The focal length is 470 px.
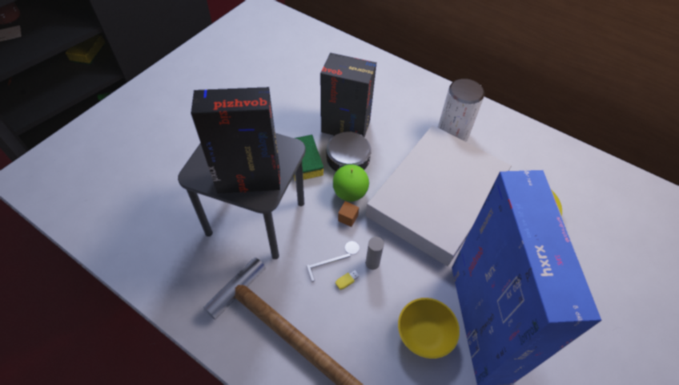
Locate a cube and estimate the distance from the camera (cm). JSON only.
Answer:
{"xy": [348, 214], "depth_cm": 80.3}

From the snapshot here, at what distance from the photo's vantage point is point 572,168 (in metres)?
0.91

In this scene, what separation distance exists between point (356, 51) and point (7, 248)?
4.975 ft

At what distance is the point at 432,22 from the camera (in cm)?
110.5

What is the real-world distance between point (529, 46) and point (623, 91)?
20.7 centimetres

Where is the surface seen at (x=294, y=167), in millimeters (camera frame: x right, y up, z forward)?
(-67, 37, 692)

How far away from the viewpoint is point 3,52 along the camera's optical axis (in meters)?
1.28

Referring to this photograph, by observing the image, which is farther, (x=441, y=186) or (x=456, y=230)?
(x=441, y=186)

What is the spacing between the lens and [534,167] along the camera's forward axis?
0.91 metres

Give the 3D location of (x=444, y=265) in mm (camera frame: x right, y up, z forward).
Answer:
(177, -123, 782)

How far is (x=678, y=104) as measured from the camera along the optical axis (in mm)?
904

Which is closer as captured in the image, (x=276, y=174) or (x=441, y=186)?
(x=276, y=174)

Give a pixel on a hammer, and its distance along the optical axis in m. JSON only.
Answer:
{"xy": [275, 322], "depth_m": 0.694}

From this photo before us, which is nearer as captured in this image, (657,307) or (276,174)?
(276,174)

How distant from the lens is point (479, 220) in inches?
25.21

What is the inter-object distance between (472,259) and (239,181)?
350mm

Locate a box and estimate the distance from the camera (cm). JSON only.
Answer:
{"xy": [238, 138], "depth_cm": 57.1}

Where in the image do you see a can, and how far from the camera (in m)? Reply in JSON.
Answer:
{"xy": [461, 108], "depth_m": 0.848}

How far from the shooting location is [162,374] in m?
1.49

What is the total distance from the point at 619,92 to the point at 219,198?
82.9cm

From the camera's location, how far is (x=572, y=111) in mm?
1049
